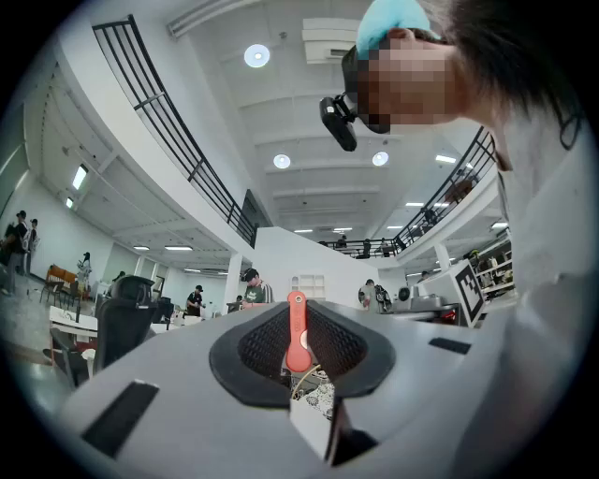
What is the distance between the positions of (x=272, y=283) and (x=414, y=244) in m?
5.116

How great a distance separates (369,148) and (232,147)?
4.393m

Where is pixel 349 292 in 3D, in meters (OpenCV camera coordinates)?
(1.459, 1.602, 3.722)

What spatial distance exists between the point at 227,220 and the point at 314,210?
432.3cm

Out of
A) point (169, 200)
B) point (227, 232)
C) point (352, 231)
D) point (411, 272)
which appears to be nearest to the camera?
point (169, 200)

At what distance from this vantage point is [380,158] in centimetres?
375.1

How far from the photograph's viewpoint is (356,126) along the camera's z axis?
349.0 cm

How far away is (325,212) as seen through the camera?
6.918 metres

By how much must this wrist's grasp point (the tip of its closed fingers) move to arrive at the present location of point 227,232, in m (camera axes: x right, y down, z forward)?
(-1.641, -0.137, 2.980)

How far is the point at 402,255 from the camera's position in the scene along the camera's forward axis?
16.451 ft

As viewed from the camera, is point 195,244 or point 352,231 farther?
point 352,231

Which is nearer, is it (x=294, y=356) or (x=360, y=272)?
(x=294, y=356)

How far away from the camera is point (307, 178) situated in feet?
17.318

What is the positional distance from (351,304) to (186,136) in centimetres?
545.2

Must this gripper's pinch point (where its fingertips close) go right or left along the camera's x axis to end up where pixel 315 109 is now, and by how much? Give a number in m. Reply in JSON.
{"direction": "right", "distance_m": 0.493}

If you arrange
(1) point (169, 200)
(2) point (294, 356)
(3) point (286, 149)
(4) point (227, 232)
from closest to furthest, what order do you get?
(2) point (294, 356) < (1) point (169, 200) < (4) point (227, 232) < (3) point (286, 149)

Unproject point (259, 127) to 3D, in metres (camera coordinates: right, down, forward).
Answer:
(-1.171, -3.318, 3.617)

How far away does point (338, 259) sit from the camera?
4.229 m

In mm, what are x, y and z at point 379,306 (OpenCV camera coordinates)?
(1786, 1548, 2664)

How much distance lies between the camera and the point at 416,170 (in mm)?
4494

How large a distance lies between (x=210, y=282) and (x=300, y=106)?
22.263 ft

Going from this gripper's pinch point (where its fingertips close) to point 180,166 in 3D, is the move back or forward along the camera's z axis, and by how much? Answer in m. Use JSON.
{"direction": "forward", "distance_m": 1.800}

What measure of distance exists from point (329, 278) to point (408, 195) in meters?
5.579

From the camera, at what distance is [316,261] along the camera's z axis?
4189mm

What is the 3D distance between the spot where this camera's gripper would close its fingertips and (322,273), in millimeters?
4088

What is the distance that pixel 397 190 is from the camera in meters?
5.438

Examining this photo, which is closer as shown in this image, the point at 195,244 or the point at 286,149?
the point at 195,244
